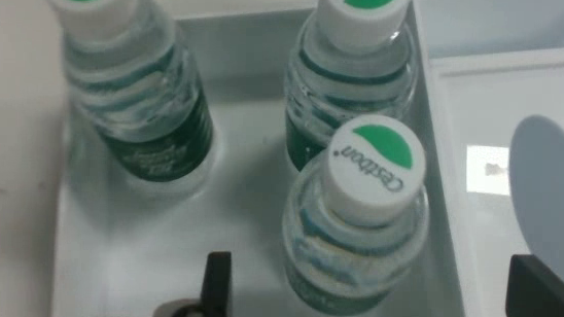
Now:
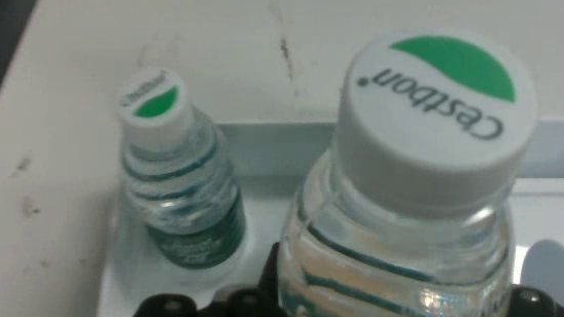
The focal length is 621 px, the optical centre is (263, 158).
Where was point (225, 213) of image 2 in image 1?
[188, 115]
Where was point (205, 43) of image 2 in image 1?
out of view
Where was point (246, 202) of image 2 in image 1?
[212, 107]
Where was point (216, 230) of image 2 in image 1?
[179, 134]
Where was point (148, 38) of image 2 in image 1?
out of view
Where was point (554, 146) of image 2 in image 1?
[537, 22]
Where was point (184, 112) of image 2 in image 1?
out of view
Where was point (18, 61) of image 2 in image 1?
out of view
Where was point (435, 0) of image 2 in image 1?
out of view
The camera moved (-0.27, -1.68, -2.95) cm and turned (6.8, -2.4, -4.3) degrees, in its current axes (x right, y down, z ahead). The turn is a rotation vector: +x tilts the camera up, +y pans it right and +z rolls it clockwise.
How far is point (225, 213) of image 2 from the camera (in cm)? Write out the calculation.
Same point in image 1: (188, 115)
Lens distortion: small
With the camera's turn undone = (188, 115) rotated by (-6.8, 2.4, 4.3) degrees = (215, 184)
Disparity in y = 184 - 213 = -29 px
Pixels from centre = 184 - 158 = 26 px
Depth = (focal length * move down - pixels from centre * move ahead) / disparity = (621 * (-1.68) - 26 * (-2.95)) / (-29) = (-1043.28 - (-76.7)) / (-29) = -966.58 / (-29) = 33.3 cm
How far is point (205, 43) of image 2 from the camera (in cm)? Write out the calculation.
Same point in image 1: out of view, so can't triangulate
Depth by eye ~ 51.7 cm
